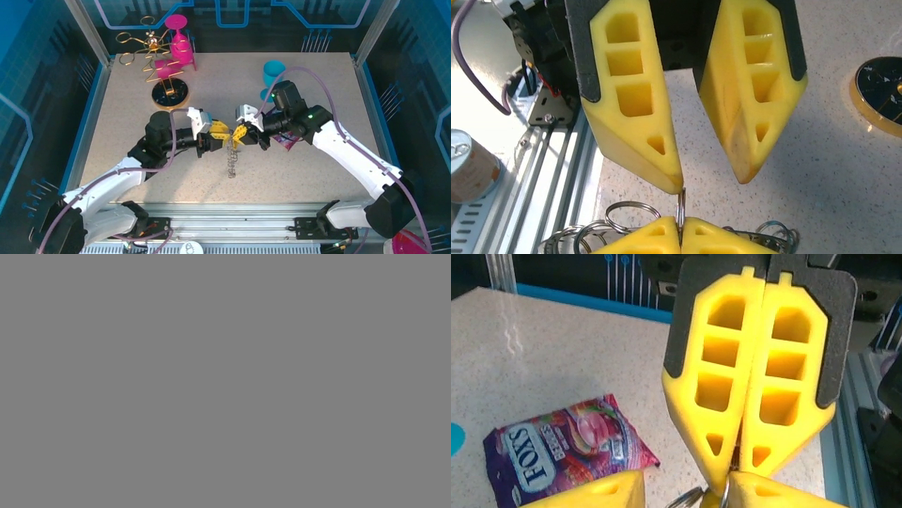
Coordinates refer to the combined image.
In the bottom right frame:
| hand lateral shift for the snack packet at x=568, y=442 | 0.13 metres left |
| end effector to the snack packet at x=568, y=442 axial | 0.24 metres |
